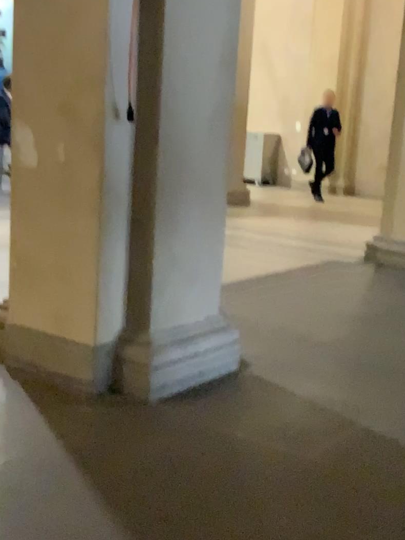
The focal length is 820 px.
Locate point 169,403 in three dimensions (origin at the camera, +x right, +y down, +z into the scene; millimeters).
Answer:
(-146, 587, 3634)

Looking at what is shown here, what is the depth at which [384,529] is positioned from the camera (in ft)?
8.44

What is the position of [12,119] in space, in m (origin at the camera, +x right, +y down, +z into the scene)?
(-0.87, -0.69, 3.79)

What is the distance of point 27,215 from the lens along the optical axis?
3796mm

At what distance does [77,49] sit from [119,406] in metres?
1.53

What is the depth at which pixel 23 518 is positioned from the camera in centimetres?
254

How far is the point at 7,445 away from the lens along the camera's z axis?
308 centimetres

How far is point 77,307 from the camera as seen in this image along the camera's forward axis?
3.64m

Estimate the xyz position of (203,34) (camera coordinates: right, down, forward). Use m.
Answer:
(0.01, -1.04, 3.63)

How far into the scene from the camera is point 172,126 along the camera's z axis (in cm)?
365

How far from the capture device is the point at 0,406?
11.4 feet

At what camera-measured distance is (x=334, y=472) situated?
2969mm

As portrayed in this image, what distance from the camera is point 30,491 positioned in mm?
2717

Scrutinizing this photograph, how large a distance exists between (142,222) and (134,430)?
0.90 metres
